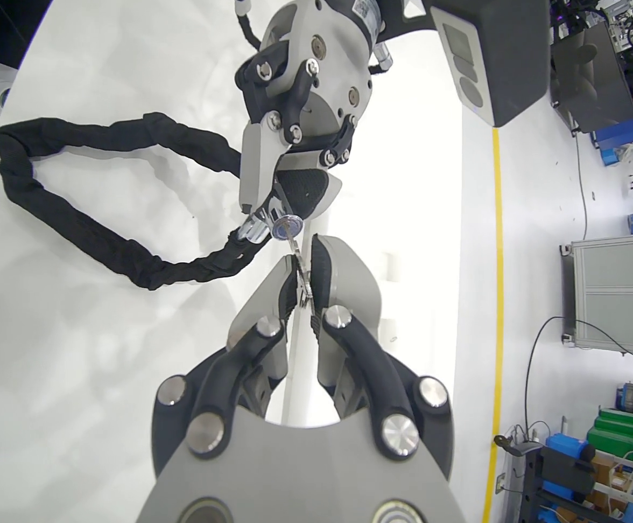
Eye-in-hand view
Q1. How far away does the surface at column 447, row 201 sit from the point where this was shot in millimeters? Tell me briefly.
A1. About 442 mm from the camera.

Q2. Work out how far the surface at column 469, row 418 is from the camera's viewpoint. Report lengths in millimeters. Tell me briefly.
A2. Around 1471 mm.

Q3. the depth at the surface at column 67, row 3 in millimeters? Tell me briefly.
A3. Maybe 200 mm.

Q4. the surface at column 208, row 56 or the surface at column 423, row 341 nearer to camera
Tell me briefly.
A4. The surface at column 208, row 56.

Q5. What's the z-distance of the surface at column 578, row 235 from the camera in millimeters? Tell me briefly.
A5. It's 2571 mm away.

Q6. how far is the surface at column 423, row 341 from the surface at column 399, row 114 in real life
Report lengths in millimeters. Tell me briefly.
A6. About 346 mm.

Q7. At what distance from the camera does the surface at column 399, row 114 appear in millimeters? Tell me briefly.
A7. Looks like 398 mm.

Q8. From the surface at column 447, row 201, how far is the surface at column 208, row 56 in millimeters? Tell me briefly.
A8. Around 404 mm, point to point.

